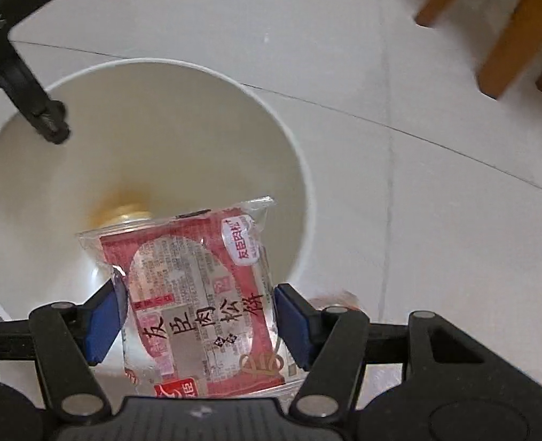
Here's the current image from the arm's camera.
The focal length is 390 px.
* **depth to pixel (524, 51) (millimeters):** 673
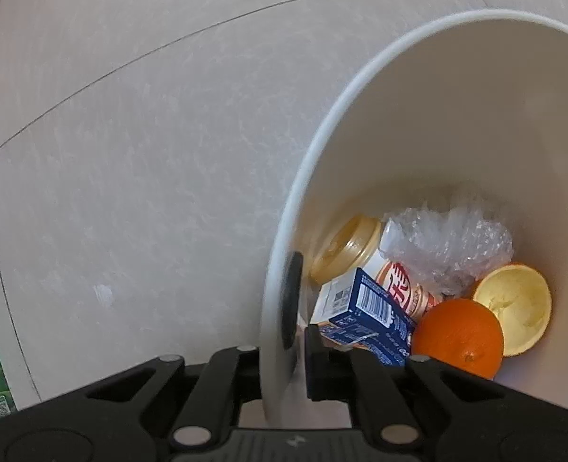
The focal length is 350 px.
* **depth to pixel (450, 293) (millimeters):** 247
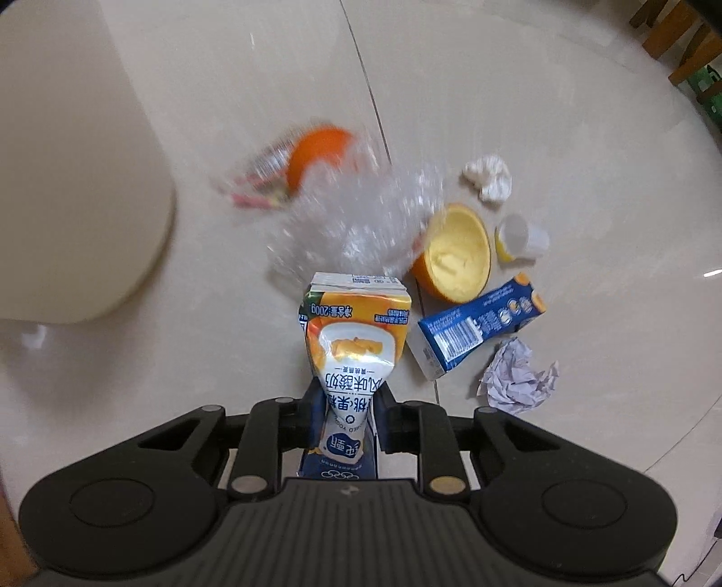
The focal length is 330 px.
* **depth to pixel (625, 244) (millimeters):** 313
